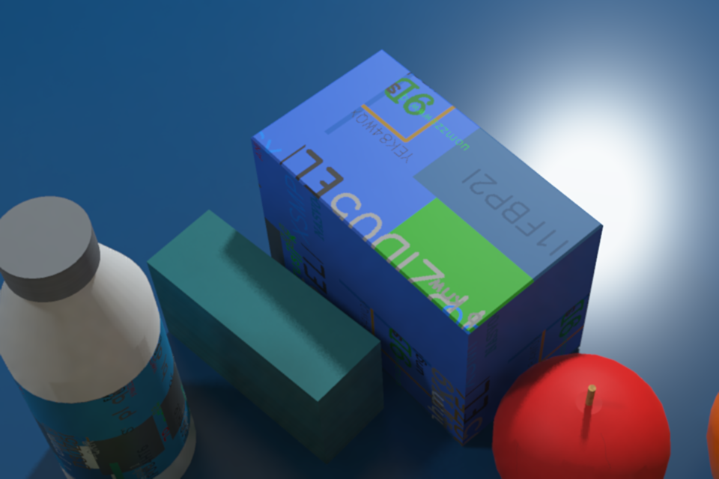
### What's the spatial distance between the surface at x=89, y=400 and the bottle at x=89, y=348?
0.9 in

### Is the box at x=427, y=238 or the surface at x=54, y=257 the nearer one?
the surface at x=54, y=257

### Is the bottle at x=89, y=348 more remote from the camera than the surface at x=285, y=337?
nope

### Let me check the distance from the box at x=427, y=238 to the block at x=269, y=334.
2.7 in

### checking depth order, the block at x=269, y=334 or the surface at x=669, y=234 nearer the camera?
the block at x=269, y=334

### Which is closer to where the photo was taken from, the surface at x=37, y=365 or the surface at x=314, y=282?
the surface at x=37, y=365

